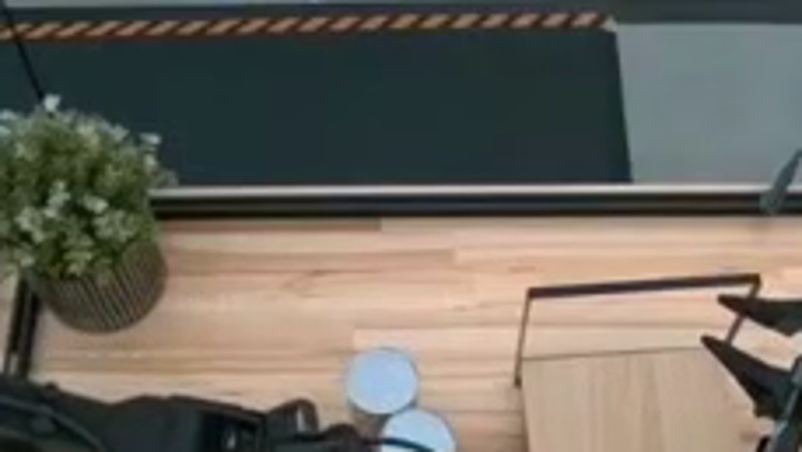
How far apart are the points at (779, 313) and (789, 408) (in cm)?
7.5
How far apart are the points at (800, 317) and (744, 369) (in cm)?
6.1
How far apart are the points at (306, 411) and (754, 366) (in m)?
0.357
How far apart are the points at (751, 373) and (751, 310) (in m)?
0.057
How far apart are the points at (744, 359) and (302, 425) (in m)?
0.352
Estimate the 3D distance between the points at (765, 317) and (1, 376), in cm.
56.7
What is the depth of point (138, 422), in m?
0.730
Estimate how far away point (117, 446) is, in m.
0.719
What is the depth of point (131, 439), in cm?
72.4
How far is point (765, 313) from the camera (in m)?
0.879
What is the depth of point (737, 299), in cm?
87.3
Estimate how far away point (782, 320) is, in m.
0.882
